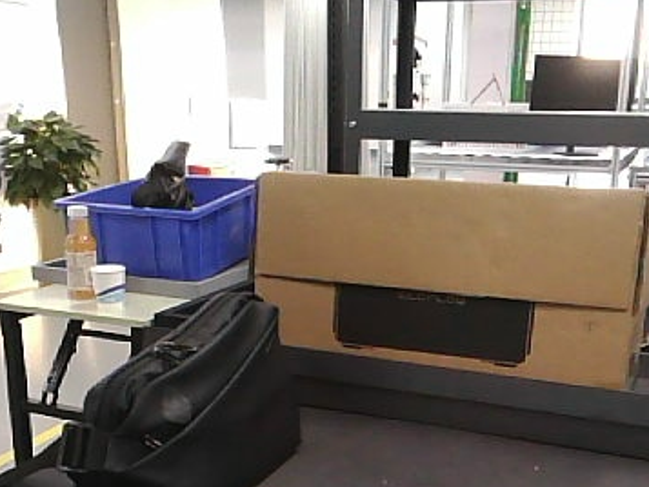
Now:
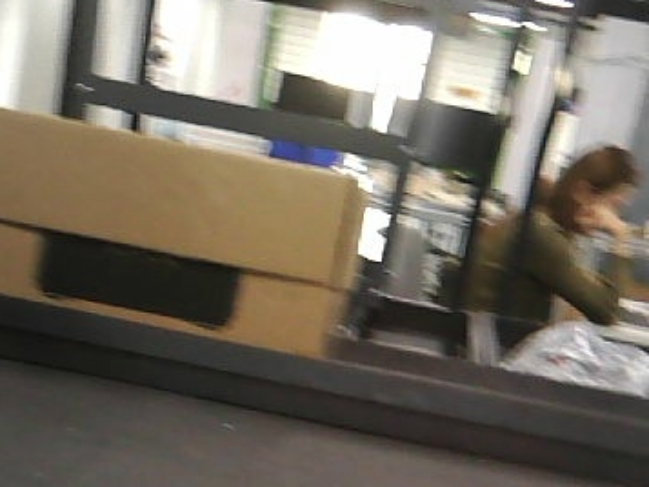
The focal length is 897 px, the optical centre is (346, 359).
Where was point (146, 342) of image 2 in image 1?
[443, 384]
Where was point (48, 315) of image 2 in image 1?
[349, 364]
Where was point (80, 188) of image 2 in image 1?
[368, 240]
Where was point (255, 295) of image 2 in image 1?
[550, 327]
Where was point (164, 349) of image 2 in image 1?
[462, 390]
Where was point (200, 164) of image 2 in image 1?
[483, 201]
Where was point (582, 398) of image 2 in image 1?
out of view
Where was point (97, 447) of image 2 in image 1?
out of view
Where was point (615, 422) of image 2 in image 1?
out of view
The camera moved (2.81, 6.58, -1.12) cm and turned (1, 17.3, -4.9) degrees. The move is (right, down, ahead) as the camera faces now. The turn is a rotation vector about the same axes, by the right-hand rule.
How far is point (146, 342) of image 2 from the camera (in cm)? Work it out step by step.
Match in image 1: (443, 384)
Lens distortion: small
Without the rotation = (443, 384) rotated by (-1, -17.3, 4.9) degrees = (167, 397)
Shift in y = 397 - 342 = 55 px
Pixels from centre = 397 - 359 = 38 px
Depth = (focal length * move down - pixels from centre * move ahead) / shift = (897 * 6.58 - 38 * (-1.12)) / 55 = (5902.26 - (-42.56)) / 55 = 5944.82 / 55 = 108.1 cm
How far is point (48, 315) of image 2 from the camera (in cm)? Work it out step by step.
Match in image 1: (349, 364)
Lens distortion: small
Without the rotation = (349, 364) rotated by (-1, -17.3, 4.9) degrees = (69, 369)
Shift in y = 369 - 315 = 54 px
Pixels from centre = 369 - 359 = 10 px
Depth = (focal length * move down - pixels from centre * move ahead) / shift = (897 * 6.58 - 10 * (-1.12)) / 54 = (5902.26 - (-11.2)) / 54 = 5913.46 / 54 = 109.5 cm
